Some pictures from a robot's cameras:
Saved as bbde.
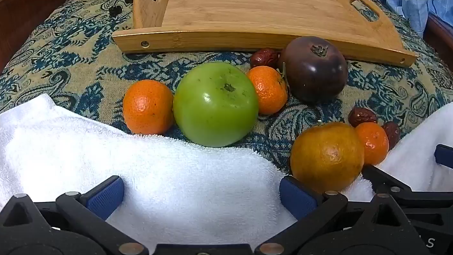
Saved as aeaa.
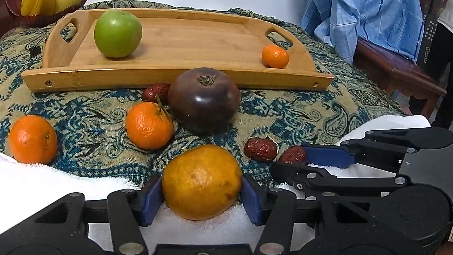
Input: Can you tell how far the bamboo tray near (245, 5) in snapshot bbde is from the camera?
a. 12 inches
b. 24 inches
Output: a
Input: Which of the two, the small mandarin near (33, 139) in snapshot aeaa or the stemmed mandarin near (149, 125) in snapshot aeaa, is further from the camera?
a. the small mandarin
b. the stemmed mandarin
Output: b
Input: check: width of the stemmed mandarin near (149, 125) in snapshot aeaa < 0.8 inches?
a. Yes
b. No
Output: b
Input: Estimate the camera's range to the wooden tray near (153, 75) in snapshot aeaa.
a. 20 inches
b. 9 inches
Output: b
